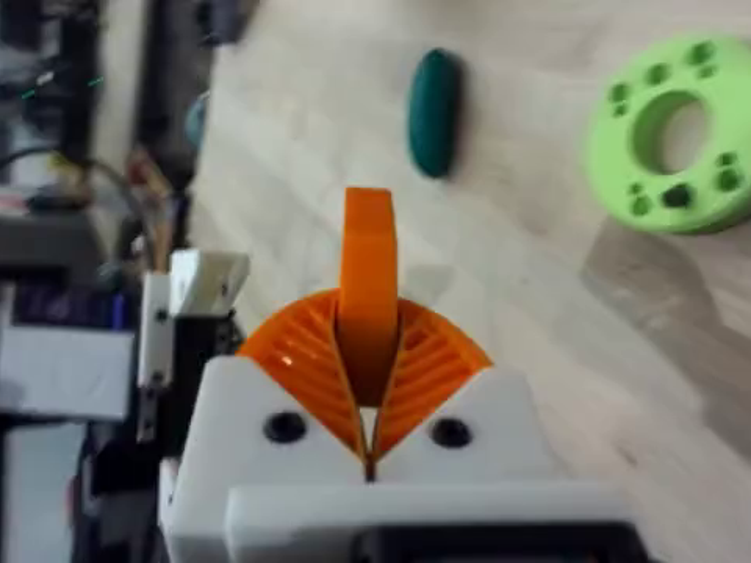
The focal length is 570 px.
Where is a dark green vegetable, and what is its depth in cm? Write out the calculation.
Position in the image: (435, 93)
Edges: (426, 173), (441, 50)
Size in the image = √((441 - 426)² + (173 - 50)²) = 124 px
Physical size ≈ 8.4 cm
Depth = focal length × physical size / size in the image = 570 × 8.4 / 124 = 38.6 cm
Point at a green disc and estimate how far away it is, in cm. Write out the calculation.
Position in the image: (711, 71)
Edges: (690, 38), (690, 232)
Size in the image = 232 - 38 = 194 px
Physical size ≈ 8.5 cm
Depth = focal length × physical size / size in the image = 570 × 8.5 / 194 = 25.0 cm
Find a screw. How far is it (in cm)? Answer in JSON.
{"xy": [287, 423], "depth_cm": 11.7}
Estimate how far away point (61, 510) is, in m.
2.201
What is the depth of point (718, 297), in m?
0.253
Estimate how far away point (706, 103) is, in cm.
24.7
